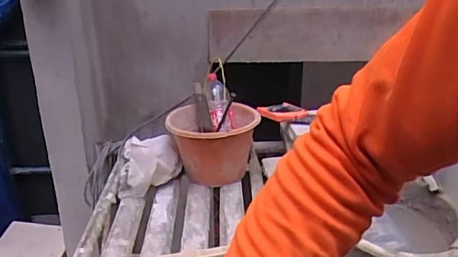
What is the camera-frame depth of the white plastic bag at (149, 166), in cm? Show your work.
Opposite edges: (120, 170), (181, 169)
Physical span across the line of sight ≈ 18.3 cm
Span in pixels = √((181 - 120)² + (170 - 169)²) = 61 px
Focal length ≈ 460 px
Depth = focal length × physical span / span in pixels = 460 × 18.3 / 61 = 138.0 cm
